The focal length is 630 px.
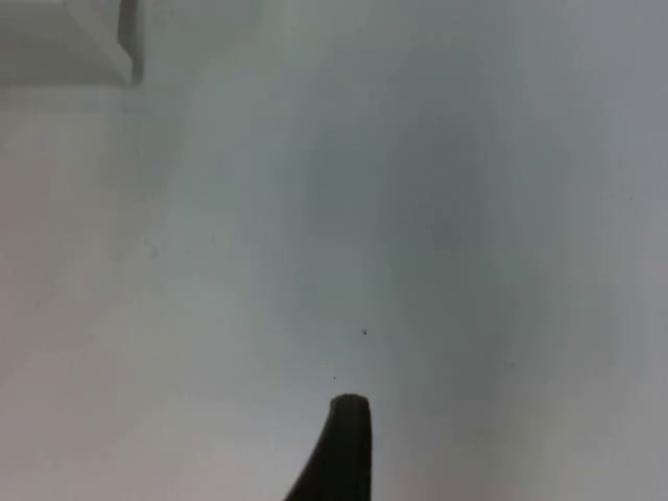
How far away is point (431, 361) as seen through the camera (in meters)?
0.311

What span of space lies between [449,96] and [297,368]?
0.159 metres

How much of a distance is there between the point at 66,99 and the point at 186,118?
0.063 metres

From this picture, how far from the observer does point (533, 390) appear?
0.308 metres

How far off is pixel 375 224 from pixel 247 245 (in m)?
0.065

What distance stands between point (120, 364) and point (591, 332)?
0.230 m

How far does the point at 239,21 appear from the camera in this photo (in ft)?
1.105

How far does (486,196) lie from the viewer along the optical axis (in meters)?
0.321

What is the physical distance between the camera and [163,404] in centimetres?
31.1

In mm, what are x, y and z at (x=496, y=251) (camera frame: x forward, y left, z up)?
(317, -81, 9)

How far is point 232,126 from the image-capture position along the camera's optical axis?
0.329 metres

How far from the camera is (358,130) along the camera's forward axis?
327 millimetres

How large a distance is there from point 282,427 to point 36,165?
18.3cm

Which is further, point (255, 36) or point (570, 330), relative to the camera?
point (255, 36)

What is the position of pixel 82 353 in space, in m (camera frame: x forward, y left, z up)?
(0.315, 0.123, -0.042)

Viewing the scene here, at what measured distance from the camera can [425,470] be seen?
304 mm

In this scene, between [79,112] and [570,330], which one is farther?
[79,112]

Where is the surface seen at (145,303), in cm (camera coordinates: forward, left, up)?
(31.8, 9.3, -1.7)

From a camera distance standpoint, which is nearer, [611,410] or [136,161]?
[611,410]

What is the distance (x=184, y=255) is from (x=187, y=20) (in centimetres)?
12.5

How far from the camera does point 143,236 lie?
1.058 feet
